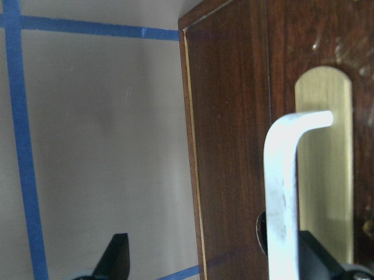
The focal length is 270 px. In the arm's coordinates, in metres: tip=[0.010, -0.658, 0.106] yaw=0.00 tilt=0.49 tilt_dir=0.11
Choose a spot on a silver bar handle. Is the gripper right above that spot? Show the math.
Silver bar handle: at (280, 192)
Where the gripper would land: (148, 196)
Offset right in the image ≈ 0.011 m
Offset up in the image ≈ 0.035 m
Image right, in the arm's axes = (cos(yaw), sin(yaw)) = (cos(0.00), sin(0.00)) = (1.000, 0.000)
Image up, in the arm's axes = (-sin(yaw), cos(yaw)) = (0.000, 1.000)
Move = offset right × image right + offset up × image up = 0.011 × (1.000, 0.000) + 0.035 × (0.000, 1.000) = (0.011, 0.035) m
Target = tip + move = (0.010, -0.658) + (0.011, 0.035) = (0.021, -0.623) m
Distance to move = √(0.011² + 0.035²) = 0.037 m
Lined up (within 0.02 m)? 0.037 ≥ 0.02, so no
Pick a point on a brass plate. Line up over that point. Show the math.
Brass plate: at (324, 175)
Where the gripper would land: (148, 196)
Offset right in the image ≈ 0.040 m
Offset up in the image ≈ 0.040 m
Image right, in the arm's axes = (cos(yaw), sin(yaw)) = (cos(0.00), sin(0.00)) = (1.000, 0.000)
Image up, in the arm's axes = (-sin(yaw), cos(yaw)) = (0.000, 1.000)
Move = offset right × image right + offset up × image up = 0.040 × (1.000, 0.000) + 0.040 × (0.000, 1.000) = (0.040, 0.040) m
Target = tip + move = (0.010, -0.658) + (0.040, 0.040) = (0.050, -0.618) m
Distance to move = √(0.040² + 0.040²) = 0.057 m
Lined up to begin with (within 0.02 m)? 0.057 ≥ 0.02, so no
